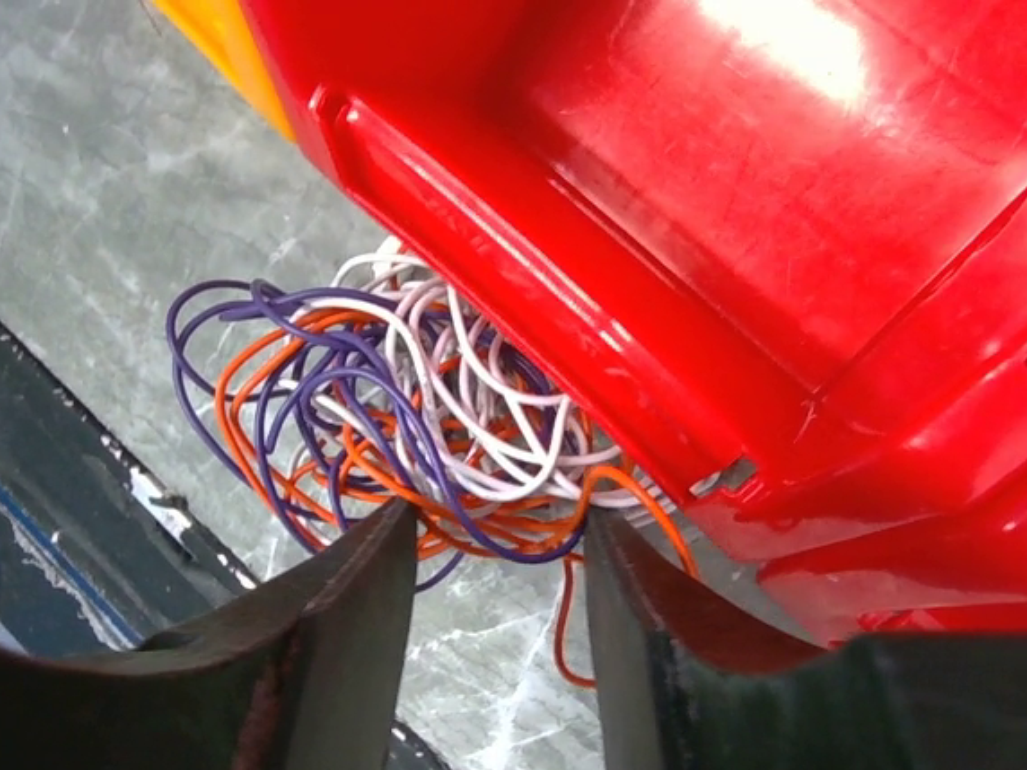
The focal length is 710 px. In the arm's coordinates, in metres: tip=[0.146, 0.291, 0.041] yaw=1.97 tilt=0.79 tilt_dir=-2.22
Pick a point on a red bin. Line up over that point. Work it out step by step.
Red bin: at (692, 234)
Going straight down, the gripper lands at: (511, 508)
Offset right in the image ≈ 0.032 m
Offset up in the image ≈ 0.058 m
Image right, in the arm's axes = (cos(yaw), sin(yaw)) = (cos(1.97), sin(1.97)) = (-0.389, 0.921)
Image up, in the arm's axes = (-sin(yaw), cos(yaw)) = (-0.921, -0.389)
Move = offset right · image right + offset up · image up = 0.032 · (-0.389, 0.921) + 0.058 · (-0.921, -0.389) = (-0.066, 0.007) m
Goal = tip + move = (0.146, 0.291) + (-0.066, 0.007) = (0.080, 0.298) m
Length of the move = √((-0.066)² + 0.007²) = 0.066 m
Lined up before moving (within 0.02 m)? 0.066 ≥ 0.02, so no
